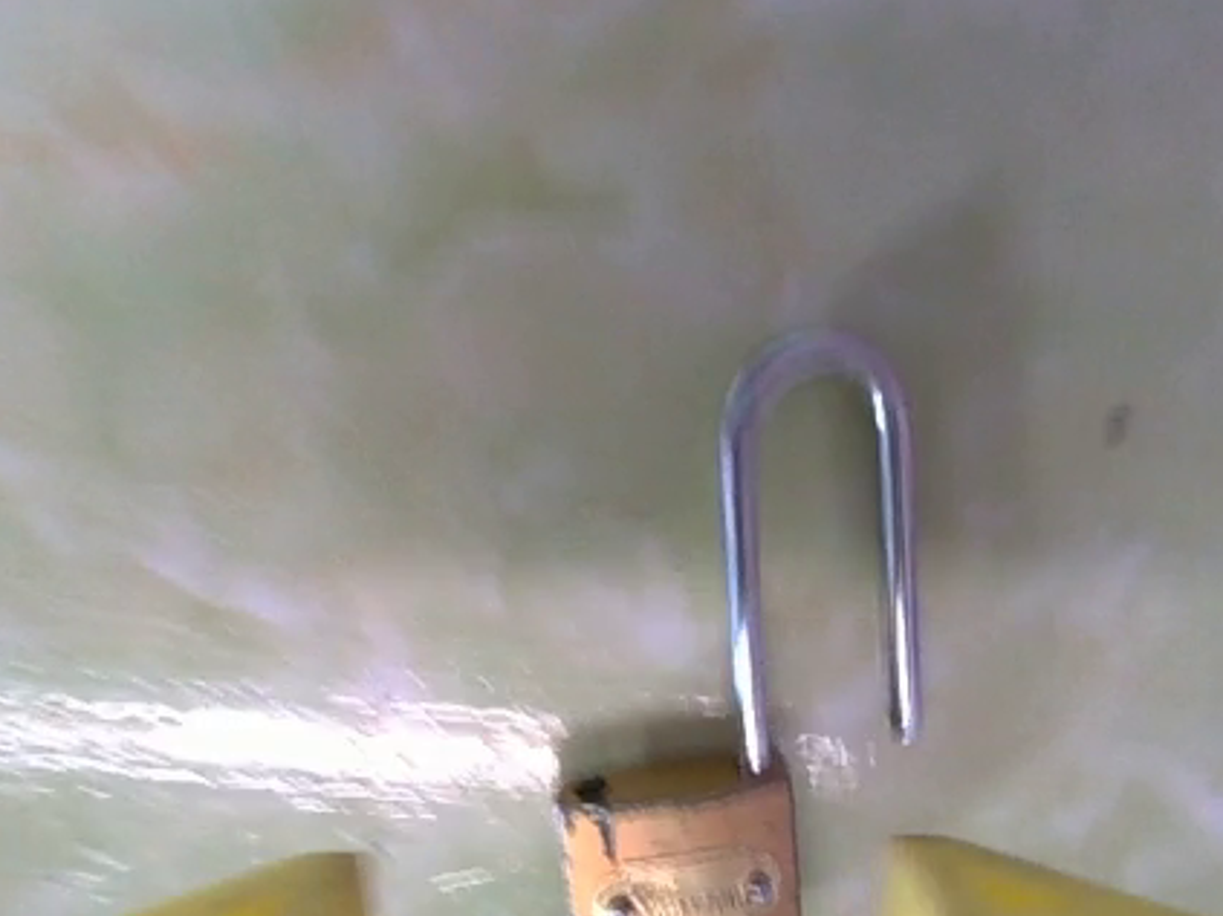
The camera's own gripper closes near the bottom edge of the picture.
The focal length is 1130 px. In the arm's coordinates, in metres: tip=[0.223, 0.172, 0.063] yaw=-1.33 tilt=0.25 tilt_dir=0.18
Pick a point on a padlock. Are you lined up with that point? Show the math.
Padlock: pixel (686, 891)
Going straight down, the gripper lands at: (616, 661)
Gap right in the image ≈ 0.009 m
Gap up in the image ≈ -0.028 m
Image right, in the arm's axes = (cos(yaw), sin(yaw)) = (cos(-1.33), sin(-1.33)) = (0.238, -0.971)
Image up, in the arm's axes = (-sin(yaw), cos(yaw)) = (0.971, 0.238)
Move = gap right × image right + gap up × image up = 0.009 × (0.238, -0.971) + (-0.028) × (0.971, 0.238) = (-0.025, -0.015) m
Target = tip + move = (0.223, 0.172) + (-0.025, -0.015) = (0.198, 0.157) m
Length of the move = √((-0.025)² + (-0.015)²) = 0.029 m
Lined up (within 0.02 m)? 0.029 ≥ 0.02, so no
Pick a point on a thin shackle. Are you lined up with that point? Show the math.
Thin shackle: pixel (802, 356)
Going straight down, the gripper lands at: (616, 661)
Gap right in the image ≈ 0.024 m
Gap up in the image ≈ 0.038 m
Image right, in the arm's axes = (cos(yaw), sin(yaw)) = (cos(-1.33), sin(-1.33)) = (0.238, -0.971)
Image up, in the arm's axes = (-sin(yaw), cos(yaw)) = (0.971, 0.238)
Move = gap right × image right + gap up × image up = 0.024 × (0.238, -0.971) + 0.038 × (0.971, 0.238) = (0.043, -0.014) m
Target = tip + move = (0.223, 0.172) + (0.043, -0.014) = (0.266, 0.158) m
Length of the move = √(0.043² + (-0.014)²) = 0.045 m
Lined up (within 0.02 m)? 0.045 ≥ 0.02, so no
